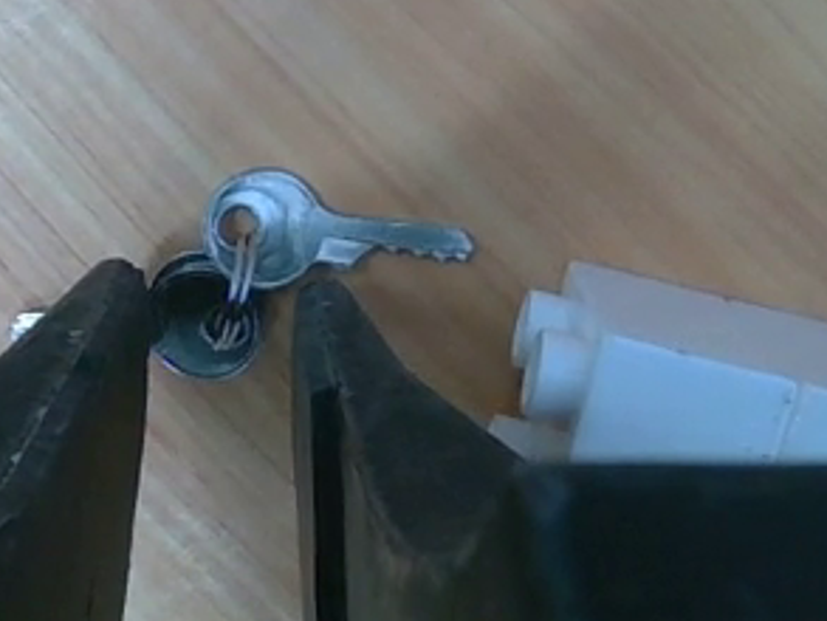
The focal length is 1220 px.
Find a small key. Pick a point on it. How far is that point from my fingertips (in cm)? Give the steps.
Where the fingertips would meet: pixel (215, 290), depth: about 14.9 cm
Small key: pixel (263, 199), depth: about 15.2 cm
Forward = object depth - fingertip depth = 15.2 - 14.9 = 0.3 cm
Right of the fingertips: about 0.6 cm
Down from the fingertips: about -1.1 cm
Distance = sqrt(forward^2 + right^2 + down^2) = sqrt(0.3^2 + 0.6^2 + (-1.1)^2) = 1.3 cm
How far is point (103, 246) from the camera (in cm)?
15.6
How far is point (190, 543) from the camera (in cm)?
16.0
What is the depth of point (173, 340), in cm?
15.6
